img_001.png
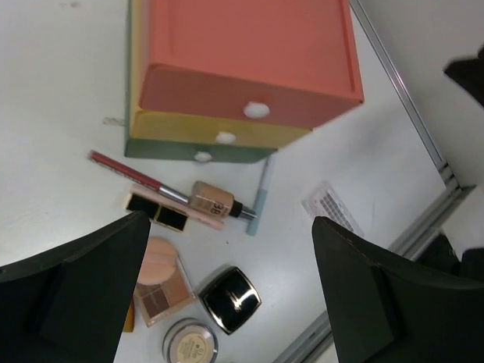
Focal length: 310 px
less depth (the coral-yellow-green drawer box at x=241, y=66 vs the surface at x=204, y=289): the coral-yellow-green drawer box at x=241, y=66
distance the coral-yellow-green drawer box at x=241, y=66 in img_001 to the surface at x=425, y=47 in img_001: 632 mm
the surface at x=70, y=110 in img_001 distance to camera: 369 mm
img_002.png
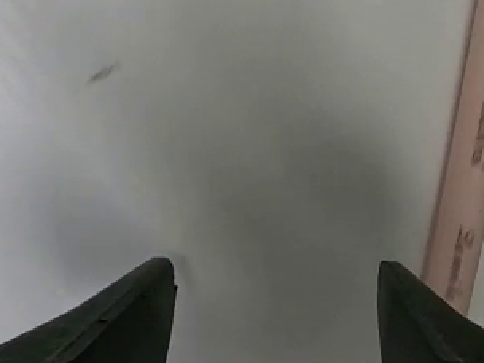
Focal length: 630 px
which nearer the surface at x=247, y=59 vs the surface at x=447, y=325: the surface at x=447, y=325
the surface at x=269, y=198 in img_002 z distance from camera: 158 mm
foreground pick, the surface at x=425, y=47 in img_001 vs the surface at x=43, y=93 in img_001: the surface at x=43, y=93 in img_001
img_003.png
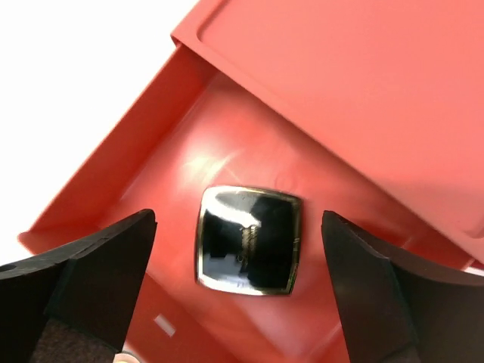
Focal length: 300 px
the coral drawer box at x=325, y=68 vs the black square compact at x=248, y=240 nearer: the coral drawer box
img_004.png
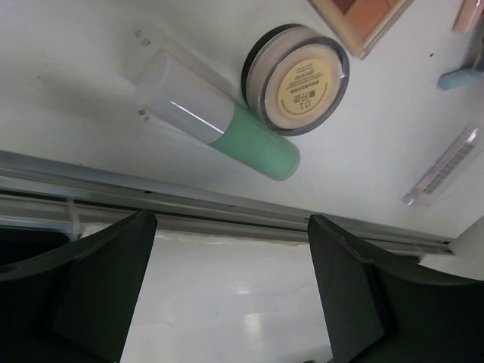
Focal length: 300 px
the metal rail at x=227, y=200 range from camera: 263 mm
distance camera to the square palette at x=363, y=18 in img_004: 184 mm
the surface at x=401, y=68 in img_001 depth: 725 mm
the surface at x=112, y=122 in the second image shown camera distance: 148 mm
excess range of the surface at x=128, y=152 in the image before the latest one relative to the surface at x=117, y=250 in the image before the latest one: 78 mm
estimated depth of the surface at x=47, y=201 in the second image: 152 mm
